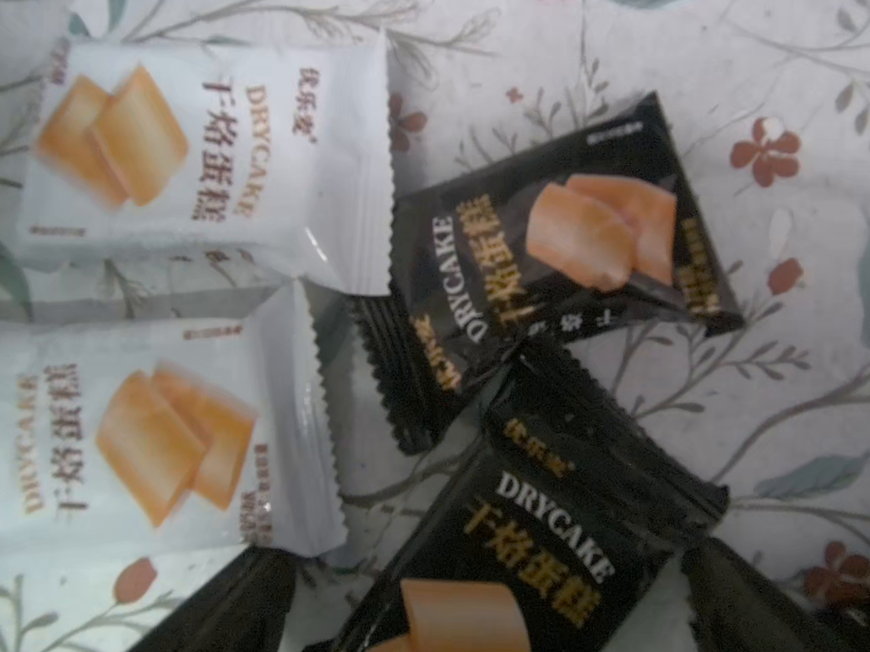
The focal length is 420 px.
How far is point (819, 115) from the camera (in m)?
0.109
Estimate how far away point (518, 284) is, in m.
0.089
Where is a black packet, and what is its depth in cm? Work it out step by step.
Position in the image: (477, 294)
Edges: (364, 339), (699, 208)
Size in the image = √((699 − 364)² + (339 − 208)²) = 360 px
Physical size ≈ 7.8 cm
Distance = focal length × physical size ÷ size in the image = 420 × 7.8 ÷ 360 = 9.1 cm
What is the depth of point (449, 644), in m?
0.083
